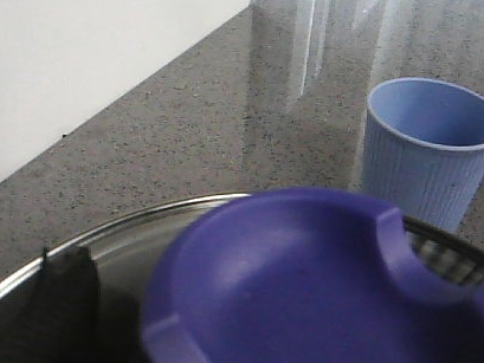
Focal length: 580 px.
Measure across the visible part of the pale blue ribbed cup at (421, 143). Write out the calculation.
Actual span ≈ 7.7 cm
Edges: (367, 115), (483, 175)
Apparent span = √((483 - 367)² + (175 - 115)²) = 131 px
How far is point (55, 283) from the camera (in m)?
0.094
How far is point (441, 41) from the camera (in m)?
0.717
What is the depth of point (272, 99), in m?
0.547
